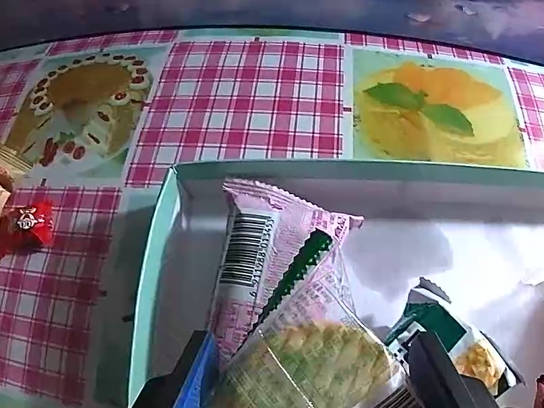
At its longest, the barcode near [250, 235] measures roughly 0.031m.
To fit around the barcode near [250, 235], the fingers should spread 0.018m.
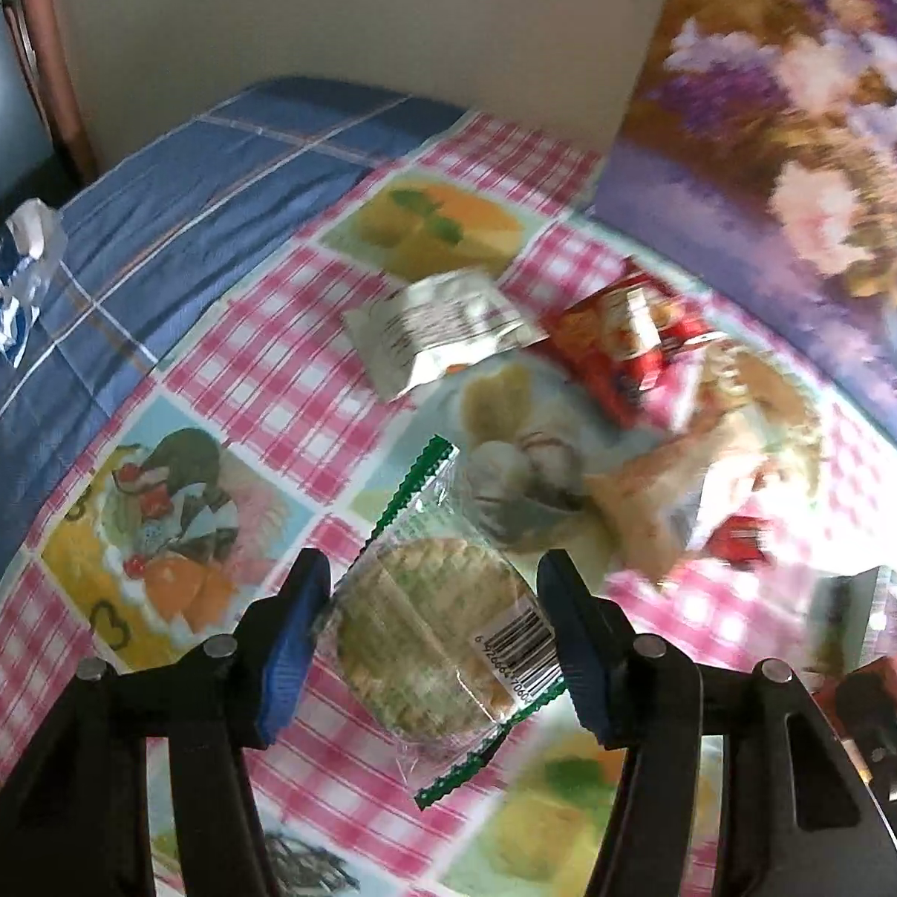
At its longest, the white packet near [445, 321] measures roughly 0.080m.
